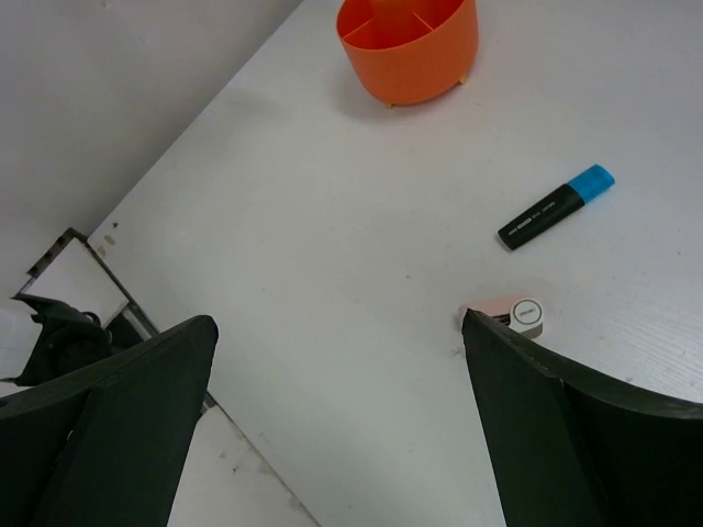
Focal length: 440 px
Question: Would packing the blue-capped highlighter at [597, 180] away shrink the tally of items left of the gripper in the camera's view?
Answer: no

Question: Starting from the centre of the picture, which direction leads toward the blue-capped highlighter at [597, 180], right or left?
Answer: right

